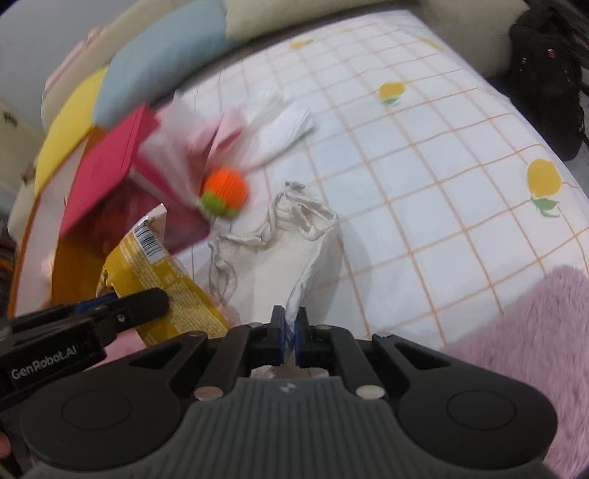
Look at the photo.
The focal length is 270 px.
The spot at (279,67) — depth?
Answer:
36.1 centimeters.
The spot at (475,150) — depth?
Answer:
19.7 centimeters.
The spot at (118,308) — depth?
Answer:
12.5 centimeters.
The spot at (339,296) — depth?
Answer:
20.2 centimeters.
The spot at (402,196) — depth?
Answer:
21.2 centimeters.
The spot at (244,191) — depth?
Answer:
25.9 centimeters.
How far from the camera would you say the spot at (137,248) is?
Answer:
15.9 centimeters.
